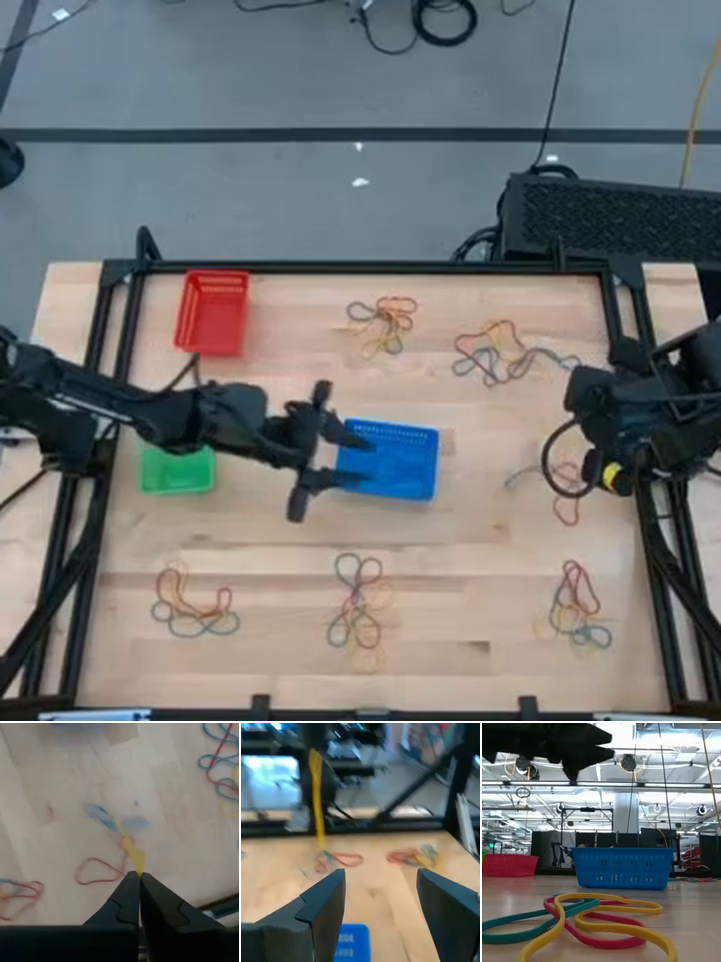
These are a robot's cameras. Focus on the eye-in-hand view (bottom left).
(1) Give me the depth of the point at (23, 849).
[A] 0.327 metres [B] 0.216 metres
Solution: A
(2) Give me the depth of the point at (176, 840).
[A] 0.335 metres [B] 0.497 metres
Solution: A
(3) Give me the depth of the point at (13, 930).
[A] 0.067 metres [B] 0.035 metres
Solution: B
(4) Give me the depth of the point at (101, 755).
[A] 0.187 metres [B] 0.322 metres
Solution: B
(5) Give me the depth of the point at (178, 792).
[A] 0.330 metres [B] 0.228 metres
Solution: A
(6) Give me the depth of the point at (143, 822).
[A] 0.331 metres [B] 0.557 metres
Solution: A
